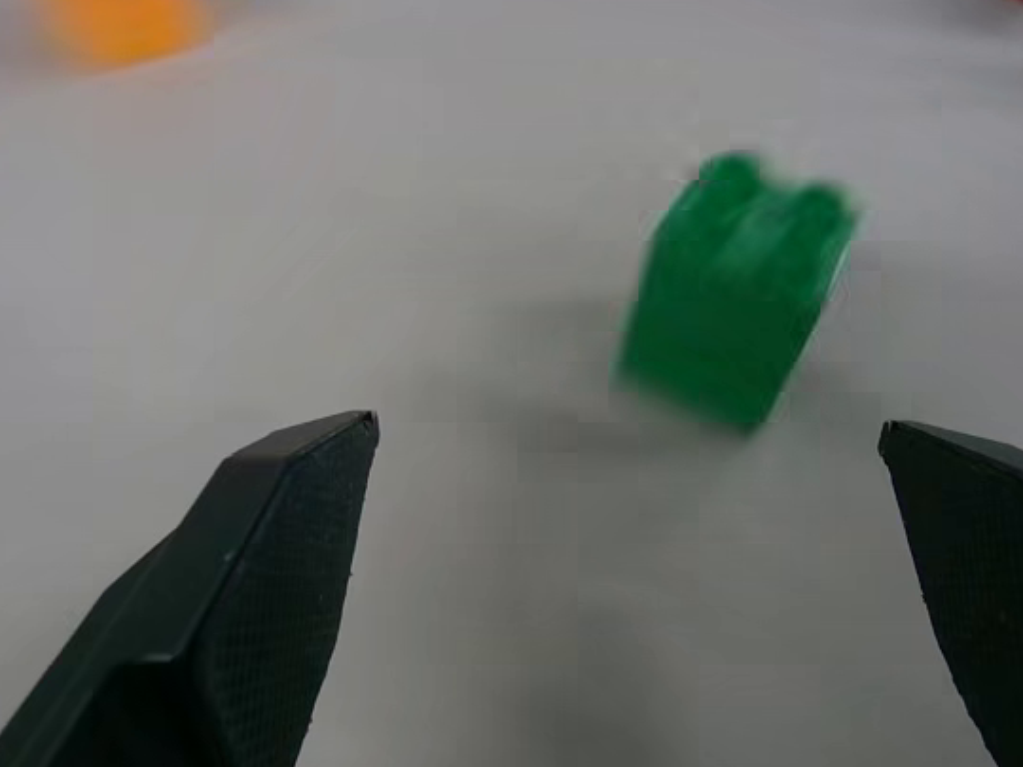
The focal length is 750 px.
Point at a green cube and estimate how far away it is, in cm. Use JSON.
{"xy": [734, 286], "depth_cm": 13.0}
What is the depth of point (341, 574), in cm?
8.3
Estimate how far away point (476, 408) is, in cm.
14.0
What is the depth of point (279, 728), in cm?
6.8
